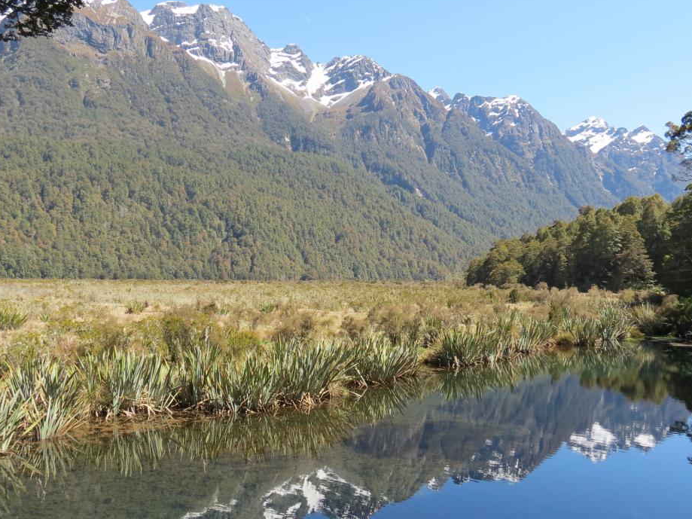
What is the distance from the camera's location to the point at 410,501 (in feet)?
25.9

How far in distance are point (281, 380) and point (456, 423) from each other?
13.2 feet

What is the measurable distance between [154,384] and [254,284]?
221 ft

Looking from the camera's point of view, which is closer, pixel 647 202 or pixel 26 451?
pixel 26 451

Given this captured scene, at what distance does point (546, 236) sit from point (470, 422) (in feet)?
228

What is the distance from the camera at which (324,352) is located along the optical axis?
496 inches

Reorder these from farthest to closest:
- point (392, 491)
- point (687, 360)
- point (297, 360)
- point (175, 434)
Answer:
point (687, 360) → point (297, 360) → point (175, 434) → point (392, 491)

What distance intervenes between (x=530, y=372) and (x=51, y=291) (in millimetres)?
39570

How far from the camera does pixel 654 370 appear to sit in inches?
739

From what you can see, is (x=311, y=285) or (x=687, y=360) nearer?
(x=687, y=360)

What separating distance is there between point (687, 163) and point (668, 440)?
23.0 metres

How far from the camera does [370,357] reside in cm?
1468

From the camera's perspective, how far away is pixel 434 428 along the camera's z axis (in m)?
11.4

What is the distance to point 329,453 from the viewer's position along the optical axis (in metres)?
9.39

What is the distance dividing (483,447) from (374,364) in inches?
187

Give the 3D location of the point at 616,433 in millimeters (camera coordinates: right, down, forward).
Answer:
(5943, 3841, 11853)

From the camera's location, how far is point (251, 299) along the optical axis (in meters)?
39.4

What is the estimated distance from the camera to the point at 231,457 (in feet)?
29.2

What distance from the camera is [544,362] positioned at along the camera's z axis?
20.1 metres

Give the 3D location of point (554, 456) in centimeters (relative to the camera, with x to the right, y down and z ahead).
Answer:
(399, 379, 1025)

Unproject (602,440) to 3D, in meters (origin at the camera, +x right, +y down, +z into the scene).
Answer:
(5.43, 3.84, 11.39)

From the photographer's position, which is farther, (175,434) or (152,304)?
(152,304)

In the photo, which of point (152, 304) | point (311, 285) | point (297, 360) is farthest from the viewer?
point (311, 285)
